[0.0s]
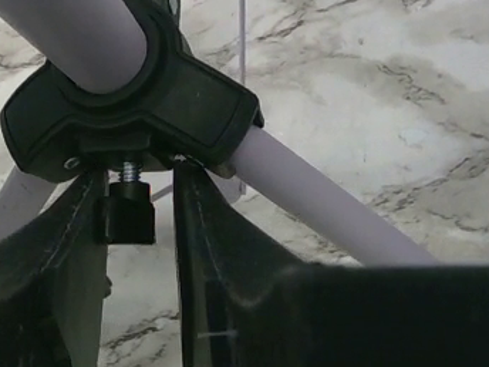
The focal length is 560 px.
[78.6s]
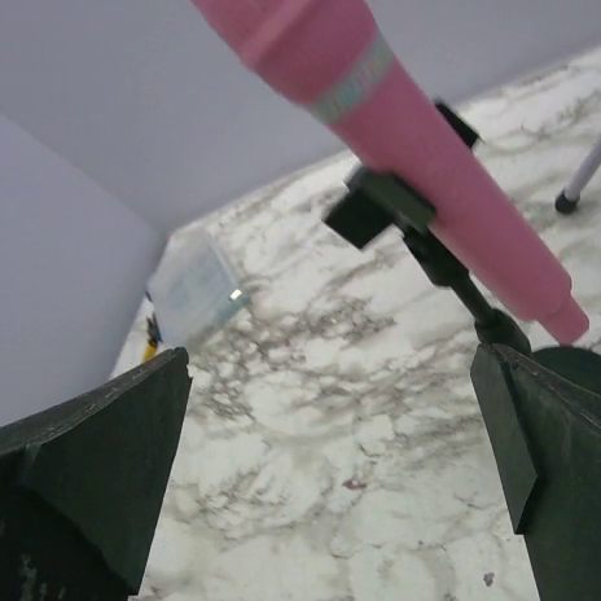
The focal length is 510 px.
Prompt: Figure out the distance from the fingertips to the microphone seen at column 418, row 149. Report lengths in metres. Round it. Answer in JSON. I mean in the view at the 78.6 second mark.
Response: {"answer_m": 0.08}

